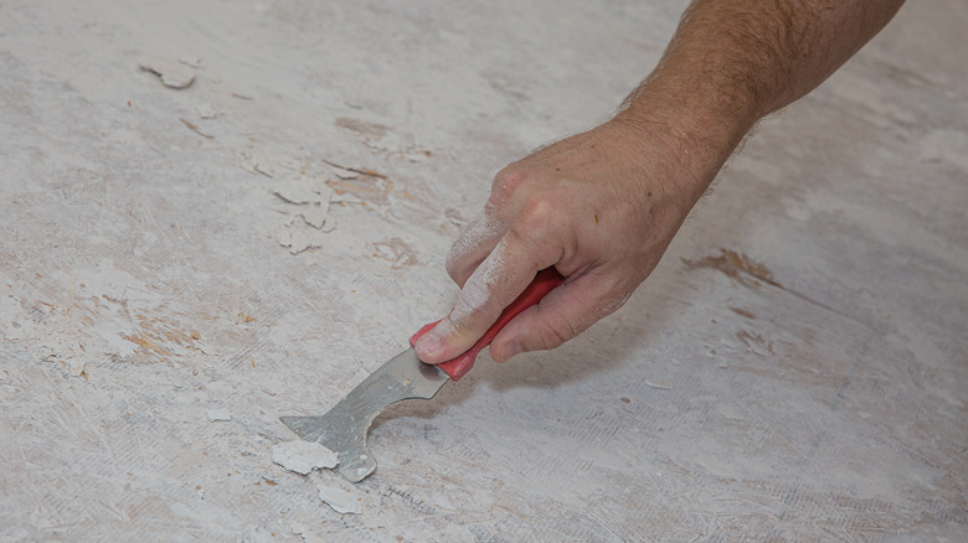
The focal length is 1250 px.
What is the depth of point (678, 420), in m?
0.800
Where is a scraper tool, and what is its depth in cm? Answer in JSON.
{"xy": [400, 387], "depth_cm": 70.0}
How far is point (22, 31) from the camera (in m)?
0.937
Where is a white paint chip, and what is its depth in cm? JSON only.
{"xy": [303, 456], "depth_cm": 69.2}
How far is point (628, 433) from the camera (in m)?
0.781
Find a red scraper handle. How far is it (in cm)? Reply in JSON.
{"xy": [505, 317], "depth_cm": 70.8}
